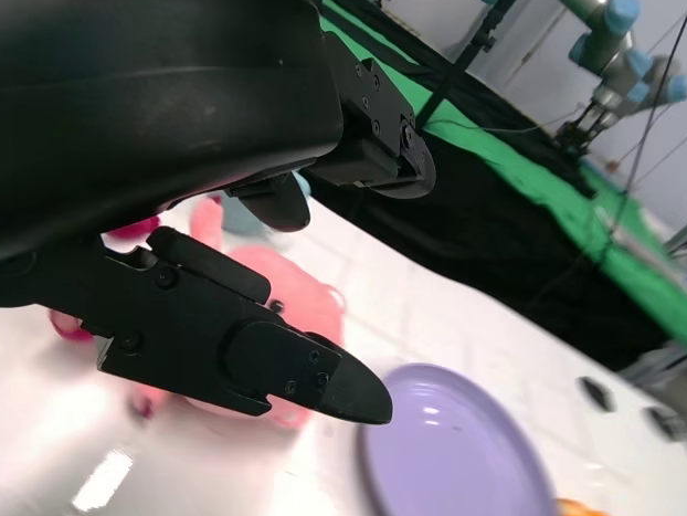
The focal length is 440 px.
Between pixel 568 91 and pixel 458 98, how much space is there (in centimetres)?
103.6

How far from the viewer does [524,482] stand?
40.2cm

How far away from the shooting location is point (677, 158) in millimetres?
1688

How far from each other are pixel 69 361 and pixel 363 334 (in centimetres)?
26.6

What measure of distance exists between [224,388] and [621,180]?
1.88m

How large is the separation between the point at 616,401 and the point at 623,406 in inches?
0.47

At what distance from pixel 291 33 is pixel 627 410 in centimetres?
76.5

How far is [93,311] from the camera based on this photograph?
3.14 inches

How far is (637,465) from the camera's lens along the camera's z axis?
55.0 cm

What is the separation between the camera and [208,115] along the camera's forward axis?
0.215 ft

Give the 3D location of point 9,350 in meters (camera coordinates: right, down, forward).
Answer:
(-0.206, 0.057, 0.271)

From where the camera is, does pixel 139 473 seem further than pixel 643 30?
No

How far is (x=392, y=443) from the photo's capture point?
37.0 cm

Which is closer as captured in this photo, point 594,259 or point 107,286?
point 107,286

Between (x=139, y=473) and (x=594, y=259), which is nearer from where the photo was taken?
(x=139, y=473)

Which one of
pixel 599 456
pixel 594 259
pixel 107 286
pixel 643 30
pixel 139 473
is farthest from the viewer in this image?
pixel 643 30

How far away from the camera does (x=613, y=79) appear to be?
3.842 ft

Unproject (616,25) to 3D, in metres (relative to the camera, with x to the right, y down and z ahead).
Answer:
(0.700, -0.595, 1.101)

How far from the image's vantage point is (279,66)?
0.255ft

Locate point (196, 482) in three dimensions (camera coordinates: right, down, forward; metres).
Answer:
(-0.092, 0.141, 0.273)

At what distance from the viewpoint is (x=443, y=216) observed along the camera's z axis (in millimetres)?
901

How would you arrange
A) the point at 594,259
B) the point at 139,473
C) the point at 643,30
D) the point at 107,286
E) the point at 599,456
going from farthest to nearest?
the point at 643,30
the point at 594,259
the point at 599,456
the point at 139,473
the point at 107,286

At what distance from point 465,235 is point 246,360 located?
856 mm
